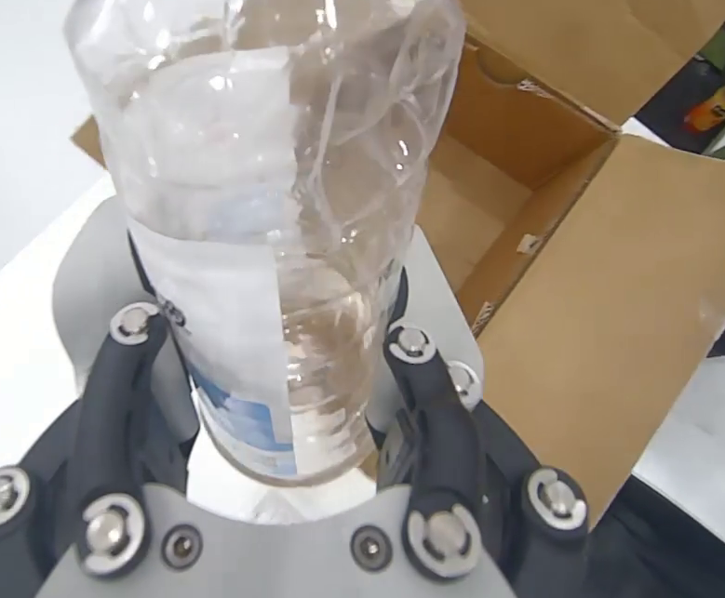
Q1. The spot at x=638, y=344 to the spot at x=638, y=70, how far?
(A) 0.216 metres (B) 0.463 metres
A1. A

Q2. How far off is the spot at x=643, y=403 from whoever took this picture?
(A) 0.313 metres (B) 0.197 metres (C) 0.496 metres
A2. A

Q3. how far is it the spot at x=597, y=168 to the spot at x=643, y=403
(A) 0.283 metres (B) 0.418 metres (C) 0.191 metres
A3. C

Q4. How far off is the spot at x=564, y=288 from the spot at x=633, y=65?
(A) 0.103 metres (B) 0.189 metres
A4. B

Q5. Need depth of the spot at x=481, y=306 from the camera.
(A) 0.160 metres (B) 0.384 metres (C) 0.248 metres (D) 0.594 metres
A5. B

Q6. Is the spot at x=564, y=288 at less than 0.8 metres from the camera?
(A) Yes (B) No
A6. A

